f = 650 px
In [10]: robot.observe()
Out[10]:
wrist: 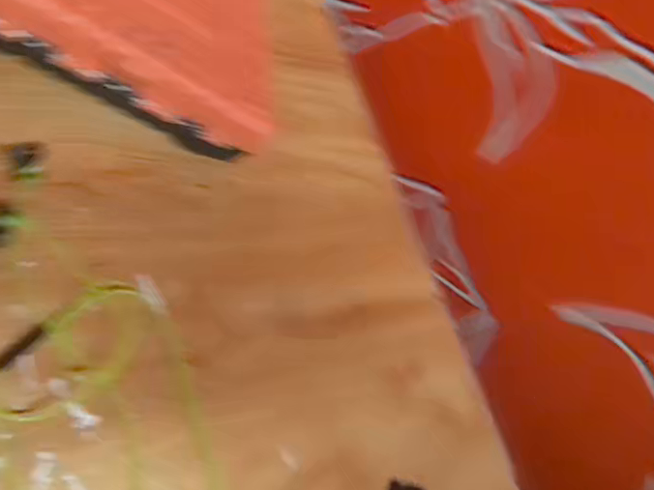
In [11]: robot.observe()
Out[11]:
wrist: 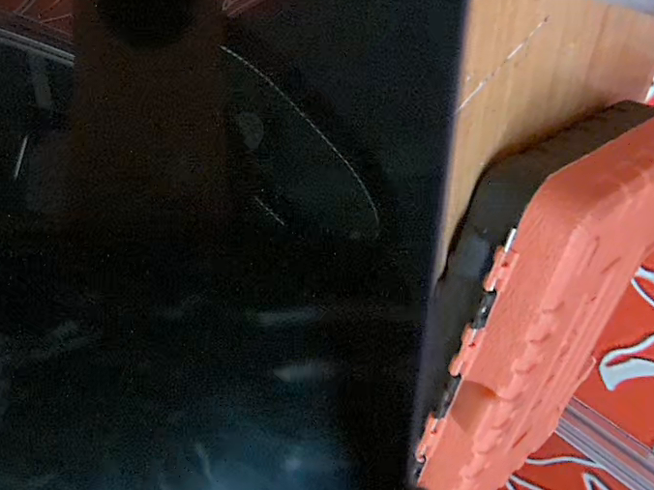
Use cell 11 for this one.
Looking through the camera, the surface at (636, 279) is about 70.9 centimetres away.
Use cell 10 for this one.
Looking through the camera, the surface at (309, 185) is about 59.3 centimetres away.
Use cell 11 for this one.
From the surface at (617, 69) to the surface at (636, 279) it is 28.8 centimetres.
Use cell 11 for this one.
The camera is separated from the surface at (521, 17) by 32.1 centimetres.
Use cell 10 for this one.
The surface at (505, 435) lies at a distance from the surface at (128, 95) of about 57.3 centimetres.
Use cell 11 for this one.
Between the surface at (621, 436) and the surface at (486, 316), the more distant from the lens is the surface at (621, 436).
